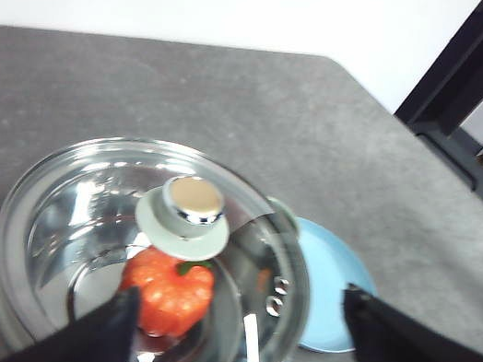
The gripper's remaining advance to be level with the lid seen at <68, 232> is 0.22 metres.
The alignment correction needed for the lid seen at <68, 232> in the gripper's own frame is 0.15 metres to the left and 0.07 metres down.
